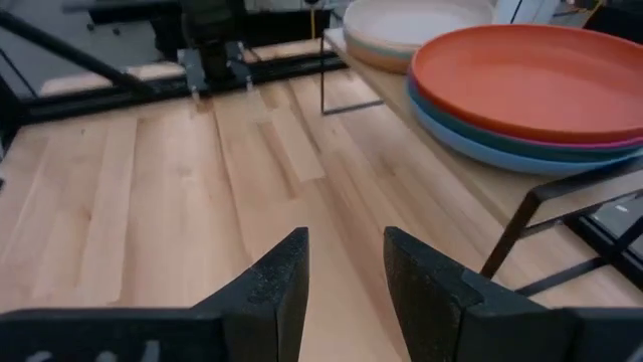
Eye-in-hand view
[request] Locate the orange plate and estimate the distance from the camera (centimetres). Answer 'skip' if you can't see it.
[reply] (531, 81), 29.5 cm
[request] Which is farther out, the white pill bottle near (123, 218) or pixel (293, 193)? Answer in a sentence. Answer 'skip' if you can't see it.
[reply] skip
